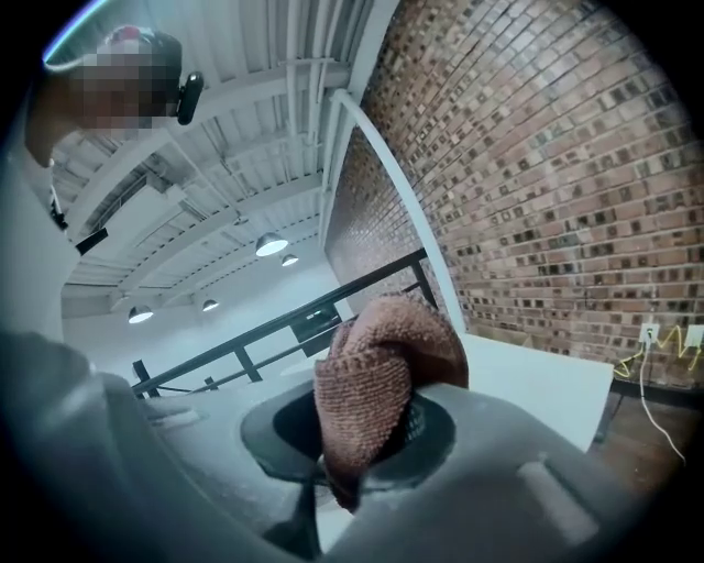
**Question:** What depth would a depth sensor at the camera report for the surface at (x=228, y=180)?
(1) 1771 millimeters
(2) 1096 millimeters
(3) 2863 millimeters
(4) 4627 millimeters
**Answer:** (1) 1771 millimeters

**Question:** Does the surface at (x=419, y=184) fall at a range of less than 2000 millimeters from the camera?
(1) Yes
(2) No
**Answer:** (1) Yes

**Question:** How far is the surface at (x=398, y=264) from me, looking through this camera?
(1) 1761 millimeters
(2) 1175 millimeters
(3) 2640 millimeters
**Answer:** (2) 1175 millimeters

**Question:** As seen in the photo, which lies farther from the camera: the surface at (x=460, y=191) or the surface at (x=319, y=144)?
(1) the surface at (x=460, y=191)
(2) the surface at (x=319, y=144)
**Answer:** (2) the surface at (x=319, y=144)

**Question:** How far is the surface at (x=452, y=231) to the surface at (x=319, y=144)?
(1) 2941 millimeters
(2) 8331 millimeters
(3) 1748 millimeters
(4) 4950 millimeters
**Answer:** (3) 1748 millimeters

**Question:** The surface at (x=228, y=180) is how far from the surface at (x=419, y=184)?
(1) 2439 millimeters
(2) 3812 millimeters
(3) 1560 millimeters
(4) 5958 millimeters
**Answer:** (1) 2439 millimeters

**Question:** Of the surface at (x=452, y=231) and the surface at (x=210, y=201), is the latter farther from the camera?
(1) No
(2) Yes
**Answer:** (2) Yes

